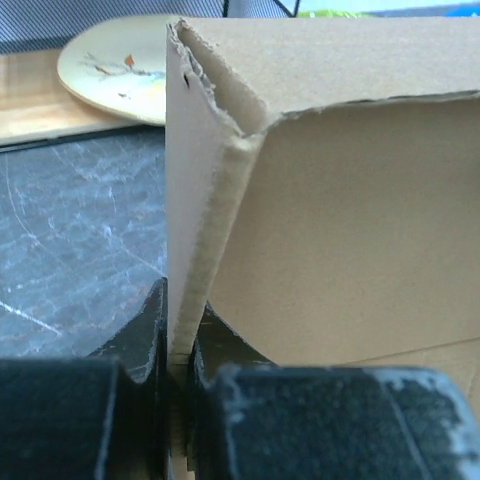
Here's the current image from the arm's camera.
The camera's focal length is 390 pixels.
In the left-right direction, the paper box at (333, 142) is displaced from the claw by 6 cm to the right.
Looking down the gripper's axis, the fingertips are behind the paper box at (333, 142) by 4 cm.
